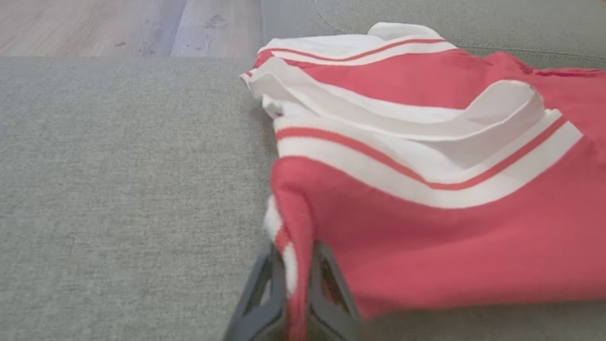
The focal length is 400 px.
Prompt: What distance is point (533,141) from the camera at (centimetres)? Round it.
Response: 18 centimetres

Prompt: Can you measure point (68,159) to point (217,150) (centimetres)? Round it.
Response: 7 centimetres

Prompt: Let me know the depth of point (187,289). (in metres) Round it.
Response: 0.13 metres

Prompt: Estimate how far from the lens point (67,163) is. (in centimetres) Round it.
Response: 17 centimetres

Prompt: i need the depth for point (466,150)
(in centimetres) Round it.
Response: 17 centimetres

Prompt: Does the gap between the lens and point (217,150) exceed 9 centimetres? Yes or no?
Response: yes

